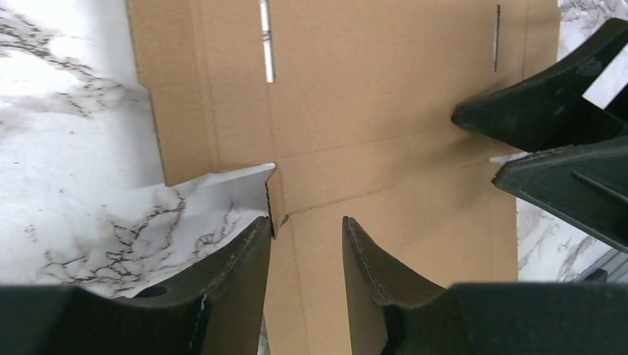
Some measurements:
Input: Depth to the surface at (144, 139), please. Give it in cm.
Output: The surface at (144, 139) sits about 15.1 cm away.
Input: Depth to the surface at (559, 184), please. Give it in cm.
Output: The surface at (559, 184) sits about 17.7 cm away.
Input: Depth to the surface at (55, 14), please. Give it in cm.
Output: The surface at (55, 14) sits about 12.9 cm away.
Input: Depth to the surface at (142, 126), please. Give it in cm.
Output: The surface at (142, 126) sits about 15.0 cm away.
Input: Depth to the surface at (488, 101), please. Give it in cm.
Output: The surface at (488, 101) sits about 24.5 cm away.
